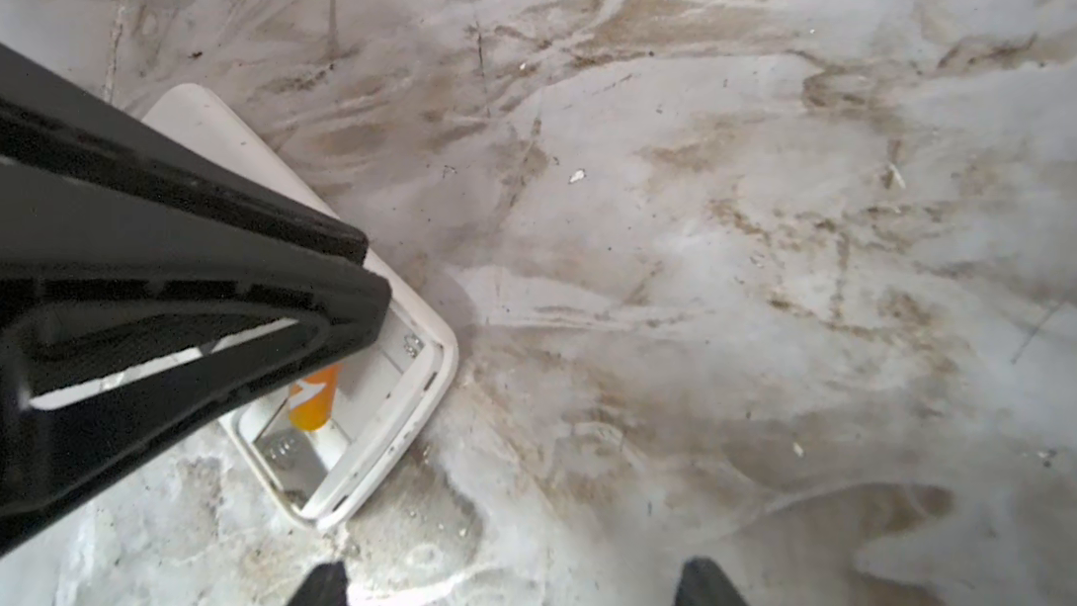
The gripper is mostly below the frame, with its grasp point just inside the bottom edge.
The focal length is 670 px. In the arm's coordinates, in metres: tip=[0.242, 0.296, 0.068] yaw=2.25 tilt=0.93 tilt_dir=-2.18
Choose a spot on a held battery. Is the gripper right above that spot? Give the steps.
Held battery: pixel (316, 398)
Where the gripper would land: (594, 572)
Gap right in the picture: about -0.063 m
Gap up in the picture: about 0.035 m
Picture right, in the arm's axes = (cos(yaw), sin(yaw)) = (cos(2.25), sin(2.25)) = (-0.628, 0.778)
Picture up, in the arm's axes = (-sin(yaw), cos(yaw)) = (-0.778, -0.628)
Move = gap right * picture right + gap up * picture up = -0.063 * (-0.628, 0.778) + 0.035 * (-0.778, -0.628) = (0.012, -0.071) m
New position = tip + move = (0.242, 0.296) + (0.012, -0.071) = (0.254, 0.225) m
Distance to move = sqrt(0.012^2 + (-0.071)^2) = 0.072 m
Lined up (within 0.02 m)? 0.072 >= 0.02, so no
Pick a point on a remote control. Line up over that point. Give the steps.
Remote control: pixel (400, 441)
Where the gripper would land: (594, 572)
Gap right in the picture: about -0.044 m
Gap up in the picture: about 0.027 m
Picture right, in the arm's axes = (cos(yaw), sin(yaw)) = (cos(2.25), sin(2.25)) = (-0.628, 0.778)
Picture up, in the arm's axes = (-sin(yaw), cos(yaw)) = (-0.778, -0.628)
Move = gap right * picture right + gap up * picture up = -0.044 * (-0.628, 0.778) + 0.027 * (-0.778, -0.628) = (0.007, -0.051) m
New position = tip + move = (0.242, 0.296) + (0.007, -0.051) = (0.249, 0.245) m
Distance to move = sqrt(0.007^2 + (-0.051)^2) = 0.051 m
Already lined up (within 0.02 m)? 0.051 >= 0.02, so no
